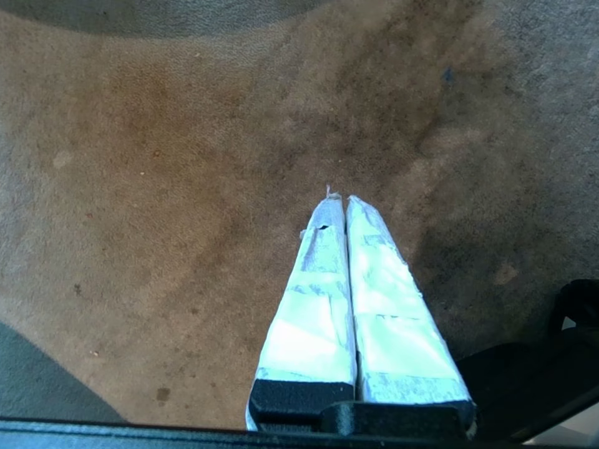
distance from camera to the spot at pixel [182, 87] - 480 millimeters
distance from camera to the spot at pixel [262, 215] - 504 millimeters
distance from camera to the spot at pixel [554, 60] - 455 millimeters
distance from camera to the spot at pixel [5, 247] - 528 millimeters
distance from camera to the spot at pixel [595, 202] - 484 millimeters
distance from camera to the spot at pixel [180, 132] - 489 millimeters
